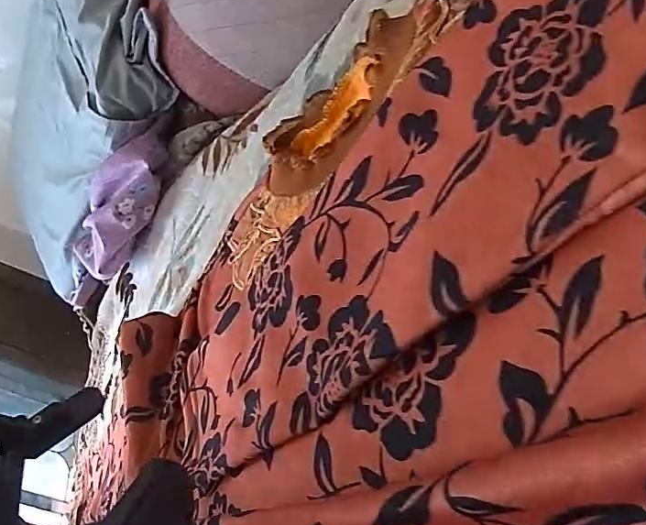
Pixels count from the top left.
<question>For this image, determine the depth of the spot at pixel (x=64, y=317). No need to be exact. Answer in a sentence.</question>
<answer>It's about 1.30 metres away.</answer>
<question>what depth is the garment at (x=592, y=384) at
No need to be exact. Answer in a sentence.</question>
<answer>It's about 0.14 metres away.</answer>
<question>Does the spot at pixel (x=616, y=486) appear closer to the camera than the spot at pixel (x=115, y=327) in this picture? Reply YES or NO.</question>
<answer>YES</answer>
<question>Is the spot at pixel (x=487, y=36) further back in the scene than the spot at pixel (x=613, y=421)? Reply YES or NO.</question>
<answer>YES</answer>
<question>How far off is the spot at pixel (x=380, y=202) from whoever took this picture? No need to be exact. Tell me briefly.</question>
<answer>Looks like 0.26 metres.</answer>
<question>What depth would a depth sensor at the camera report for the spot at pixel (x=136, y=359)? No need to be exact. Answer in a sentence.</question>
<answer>It's roughly 0.46 metres from the lens.</answer>
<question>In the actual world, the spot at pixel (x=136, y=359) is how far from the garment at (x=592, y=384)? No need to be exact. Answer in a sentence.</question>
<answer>It comes to 0.40 metres.</answer>
